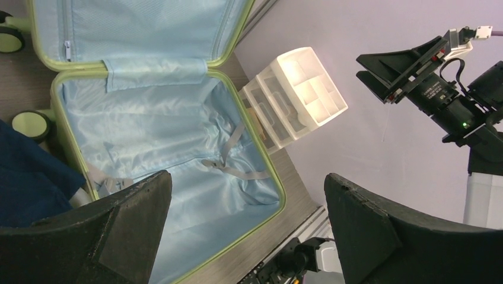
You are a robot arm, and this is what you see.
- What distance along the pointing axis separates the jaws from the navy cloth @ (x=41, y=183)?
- approx. 108 millimetres
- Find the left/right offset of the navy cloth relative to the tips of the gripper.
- left: 301 millimetres
